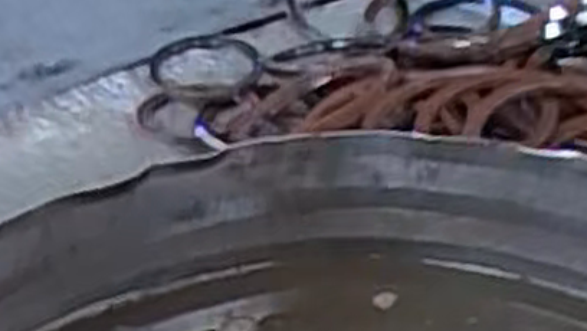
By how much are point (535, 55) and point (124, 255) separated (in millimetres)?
785

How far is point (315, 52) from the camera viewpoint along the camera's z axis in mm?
1810

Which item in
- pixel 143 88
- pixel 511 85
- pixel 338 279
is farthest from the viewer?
pixel 143 88

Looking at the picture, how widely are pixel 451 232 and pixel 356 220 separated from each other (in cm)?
6.0

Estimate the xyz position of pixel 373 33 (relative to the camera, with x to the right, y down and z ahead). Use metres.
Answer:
(0.131, -0.217, 1.888)

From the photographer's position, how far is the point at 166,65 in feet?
5.838

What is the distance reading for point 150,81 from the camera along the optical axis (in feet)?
5.420

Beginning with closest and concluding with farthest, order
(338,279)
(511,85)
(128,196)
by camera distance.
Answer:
(128,196) → (338,279) → (511,85)

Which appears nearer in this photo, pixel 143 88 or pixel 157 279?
pixel 157 279

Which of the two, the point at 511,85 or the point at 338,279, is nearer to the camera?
the point at 338,279

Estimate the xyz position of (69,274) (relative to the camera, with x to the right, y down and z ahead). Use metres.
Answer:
(-0.137, 0.066, 0.671)

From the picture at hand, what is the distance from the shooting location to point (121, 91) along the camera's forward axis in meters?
1.632

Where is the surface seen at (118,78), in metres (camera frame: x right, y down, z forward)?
(-0.256, -0.127, 1.632)

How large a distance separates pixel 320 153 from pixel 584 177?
6.20 inches

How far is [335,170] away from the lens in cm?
70.1

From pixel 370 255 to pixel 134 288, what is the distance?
0.510ft

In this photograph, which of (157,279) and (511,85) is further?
(511,85)

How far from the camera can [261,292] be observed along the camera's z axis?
74.5cm

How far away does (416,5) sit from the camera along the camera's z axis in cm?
199.4

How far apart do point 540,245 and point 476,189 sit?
0.054m

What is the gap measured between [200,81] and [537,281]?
3.555 ft

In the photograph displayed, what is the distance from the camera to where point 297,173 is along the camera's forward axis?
70.0 centimetres

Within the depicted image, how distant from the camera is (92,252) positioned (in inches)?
26.70
